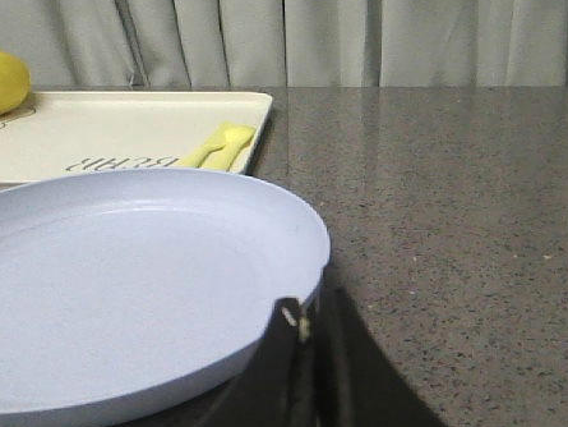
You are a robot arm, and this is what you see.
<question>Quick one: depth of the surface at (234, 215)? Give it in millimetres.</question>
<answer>385 mm</answer>
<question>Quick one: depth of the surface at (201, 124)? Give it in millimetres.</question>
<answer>597 mm</answer>
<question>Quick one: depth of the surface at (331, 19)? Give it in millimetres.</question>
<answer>718 mm</answer>
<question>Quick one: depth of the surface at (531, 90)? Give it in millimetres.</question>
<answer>680 mm</answer>
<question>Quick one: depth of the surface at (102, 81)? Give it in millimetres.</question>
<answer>785 mm</answer>
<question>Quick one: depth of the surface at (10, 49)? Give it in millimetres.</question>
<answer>782 mm</answer>
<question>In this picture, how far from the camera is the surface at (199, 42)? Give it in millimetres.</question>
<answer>759 mm</answer>
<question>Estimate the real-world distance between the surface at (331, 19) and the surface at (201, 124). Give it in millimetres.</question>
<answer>229 mm</answer>
